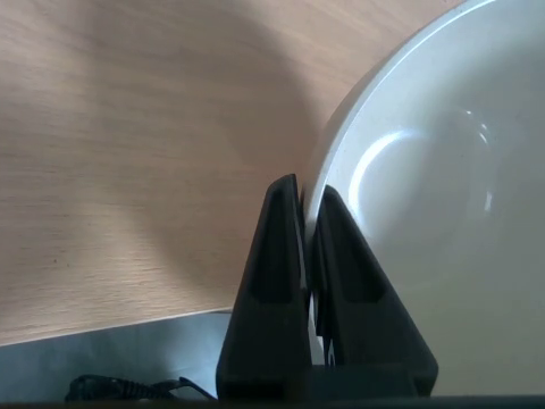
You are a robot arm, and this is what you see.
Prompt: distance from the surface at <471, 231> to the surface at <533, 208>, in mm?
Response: The real-world distance between the surface at <471, 231> and the surface at <533, 208> is approximately 31 millimetres.

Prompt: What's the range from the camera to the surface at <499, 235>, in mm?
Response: Measured from the camera, the surface at <499, 235> is 190 millimetres away.

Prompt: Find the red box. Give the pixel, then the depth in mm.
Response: I'd need a view that shows the red box, and this one doesn't.

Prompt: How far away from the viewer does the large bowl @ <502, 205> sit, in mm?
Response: The large bowl @ <502, 205> sits 191 millimetres from the camera.

